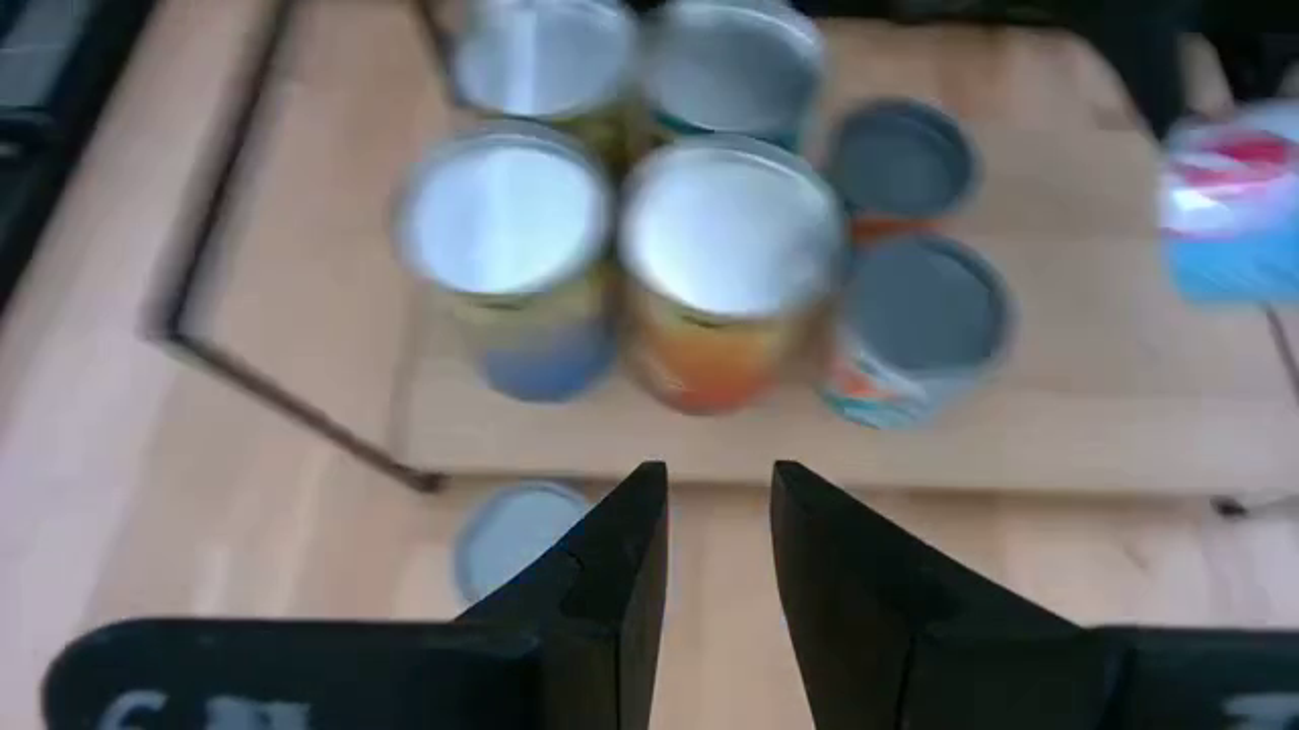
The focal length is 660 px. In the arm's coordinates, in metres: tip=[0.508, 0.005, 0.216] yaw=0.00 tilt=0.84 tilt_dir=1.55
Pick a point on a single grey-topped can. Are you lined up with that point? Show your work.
Single grey-topped can: pixel (510, 546)
Where the gripper would land, going straight down: (669, 635)
Error right in the picture ≈ -0.070 m
Error up in the picture ≈ 0.033 m
Picture right, in the arm's axes = (cos(yaw), sin(yaw)) = (cos(0.00), sin(0.00)) = (1.000, 0.000)
Picture up, in the arm's axes = (-sin(yaw), cos(yaw)) = (0.000, 1.000)
Move = error right × picture right + error up × picture up = -0.070 × (1.000, 0.000) + 0.033 × (0.000, 1.000) = (-0.070, 0.033) m
Goal = tip + move = (0.508, 0.005) + (-0.070, 0.033) = (0.438, 0.038) m
Length of the move = √((-0.070)² + 0.033²) = 0.077 m
Lined up (within 0.02 m)? 0.077 ≥ 0.02, so no
